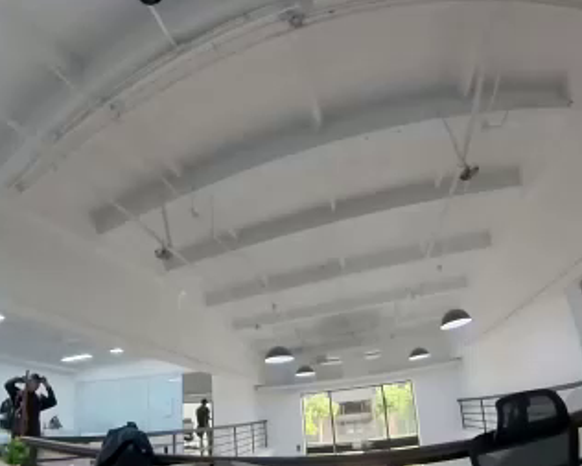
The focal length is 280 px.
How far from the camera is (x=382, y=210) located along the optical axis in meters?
3.835

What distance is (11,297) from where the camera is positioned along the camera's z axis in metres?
1.860

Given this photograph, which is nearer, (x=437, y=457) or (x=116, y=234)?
(x=437, y=457)

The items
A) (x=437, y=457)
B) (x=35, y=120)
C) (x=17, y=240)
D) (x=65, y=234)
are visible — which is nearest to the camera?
(x=437, y=457)

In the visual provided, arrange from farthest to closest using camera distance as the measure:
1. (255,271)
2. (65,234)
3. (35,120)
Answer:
(255,271) > (65,234) > (35,120)

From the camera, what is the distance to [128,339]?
312.1cm

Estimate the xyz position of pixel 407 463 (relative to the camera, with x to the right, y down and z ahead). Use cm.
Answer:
(56.3, 90.0, 91.4)

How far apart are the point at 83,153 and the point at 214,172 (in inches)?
52.06

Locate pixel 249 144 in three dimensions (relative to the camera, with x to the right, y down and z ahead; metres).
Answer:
(-0.387, -0.899, 2.877)

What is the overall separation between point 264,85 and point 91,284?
2.953 metres

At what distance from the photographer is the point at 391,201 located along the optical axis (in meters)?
3.847

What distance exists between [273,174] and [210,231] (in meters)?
1.215

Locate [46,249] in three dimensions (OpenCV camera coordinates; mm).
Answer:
(-2727, 2, 2438)

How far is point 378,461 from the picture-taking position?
953 mm

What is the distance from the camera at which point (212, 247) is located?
13.134 ft

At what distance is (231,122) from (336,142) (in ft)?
3.265

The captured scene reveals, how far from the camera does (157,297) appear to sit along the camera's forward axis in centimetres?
398.1

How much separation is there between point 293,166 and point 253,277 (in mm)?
2341

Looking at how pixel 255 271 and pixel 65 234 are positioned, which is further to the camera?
pixel 255 271

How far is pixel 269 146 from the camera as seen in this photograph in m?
2.911

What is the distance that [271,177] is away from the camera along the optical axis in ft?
10.890

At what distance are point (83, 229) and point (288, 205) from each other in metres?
2.643
